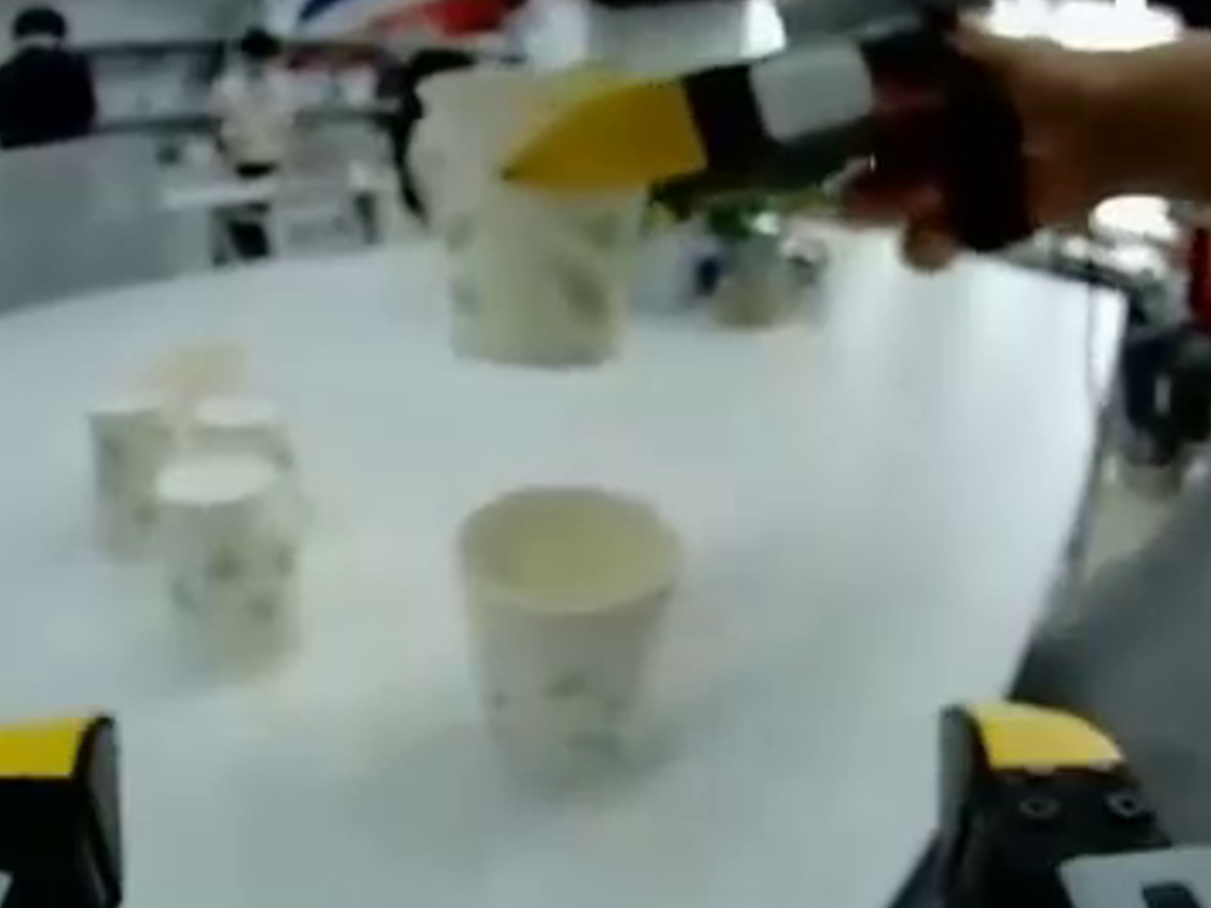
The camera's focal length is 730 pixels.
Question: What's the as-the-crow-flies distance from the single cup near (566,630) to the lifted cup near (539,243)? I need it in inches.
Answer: Close to 4.2 in.

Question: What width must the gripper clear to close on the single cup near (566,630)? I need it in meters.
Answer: About 0.058 m.

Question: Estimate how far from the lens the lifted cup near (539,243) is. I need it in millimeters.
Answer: The depth is 191 mm.

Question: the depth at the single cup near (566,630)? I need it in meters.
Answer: I'd estimate 0.198 m.

